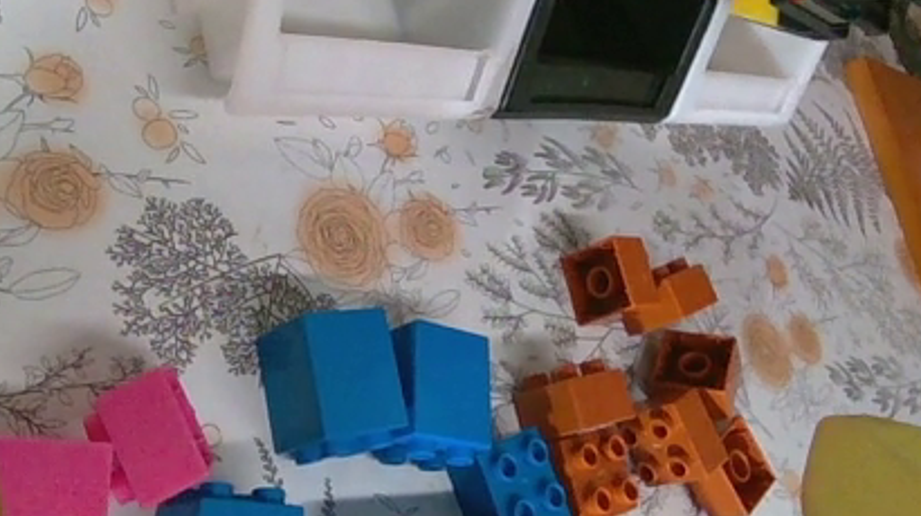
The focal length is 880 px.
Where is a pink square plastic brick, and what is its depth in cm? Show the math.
Location: (147, 418)
Opposite edges: (124, 384), (173, 495)
Span in pixels = sqrt((173 - 124)**2 + (495 - 384)**2) = 121 px
Real span ~ 3.1 cm
Depth = focal length * real span / span in pixels = 880 * 3.1 / 121 = 22.5 cm
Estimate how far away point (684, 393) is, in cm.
36.3
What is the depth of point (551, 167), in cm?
41.6
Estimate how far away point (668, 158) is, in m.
0.477
